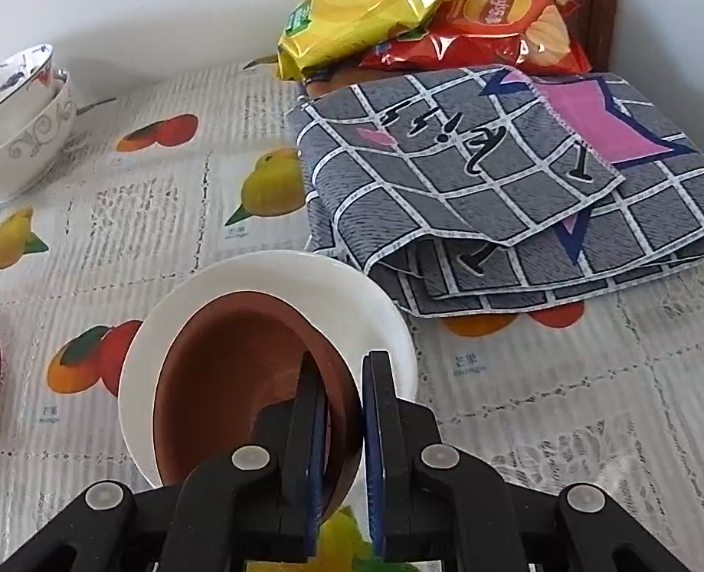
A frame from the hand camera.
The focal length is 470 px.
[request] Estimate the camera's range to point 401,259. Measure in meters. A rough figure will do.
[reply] 0.24
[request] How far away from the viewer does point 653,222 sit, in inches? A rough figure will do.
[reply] 9
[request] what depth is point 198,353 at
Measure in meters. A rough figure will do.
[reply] 0.12
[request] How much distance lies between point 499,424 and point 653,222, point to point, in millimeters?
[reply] 144
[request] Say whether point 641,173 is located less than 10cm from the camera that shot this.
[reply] no
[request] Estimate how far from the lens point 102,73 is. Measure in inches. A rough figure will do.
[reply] 18
